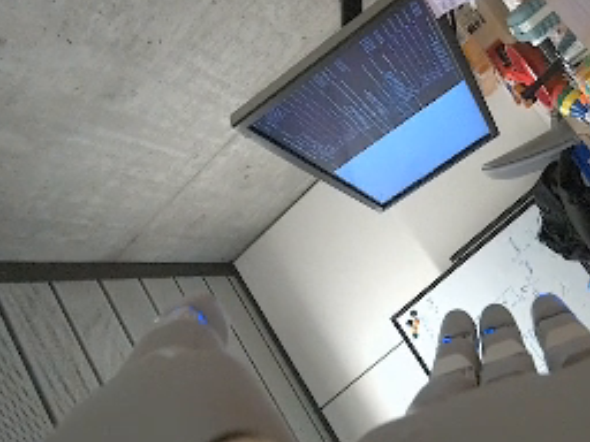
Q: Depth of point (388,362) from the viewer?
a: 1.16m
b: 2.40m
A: b
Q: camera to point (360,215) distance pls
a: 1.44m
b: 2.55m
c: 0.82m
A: b
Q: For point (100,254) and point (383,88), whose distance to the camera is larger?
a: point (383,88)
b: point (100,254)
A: b
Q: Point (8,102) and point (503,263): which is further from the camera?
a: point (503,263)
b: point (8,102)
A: a
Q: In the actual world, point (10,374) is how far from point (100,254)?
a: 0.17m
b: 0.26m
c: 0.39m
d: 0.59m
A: d
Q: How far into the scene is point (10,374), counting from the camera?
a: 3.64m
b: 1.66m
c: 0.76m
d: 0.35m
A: b
